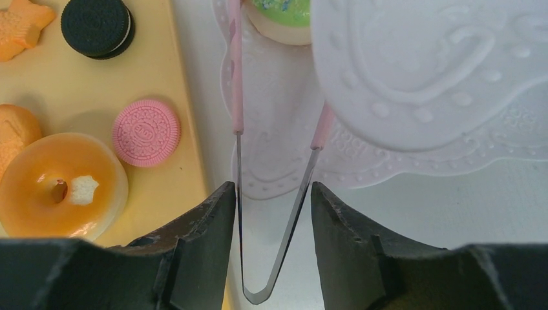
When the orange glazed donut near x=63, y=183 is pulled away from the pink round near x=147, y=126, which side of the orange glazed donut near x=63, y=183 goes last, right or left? right
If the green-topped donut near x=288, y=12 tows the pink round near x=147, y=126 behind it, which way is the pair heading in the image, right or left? right
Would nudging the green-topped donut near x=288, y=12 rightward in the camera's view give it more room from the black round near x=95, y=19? yes
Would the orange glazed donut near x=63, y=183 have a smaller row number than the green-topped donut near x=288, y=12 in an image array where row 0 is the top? no
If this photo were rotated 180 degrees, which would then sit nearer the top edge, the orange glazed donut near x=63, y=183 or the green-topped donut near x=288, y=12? the orange glazed donut
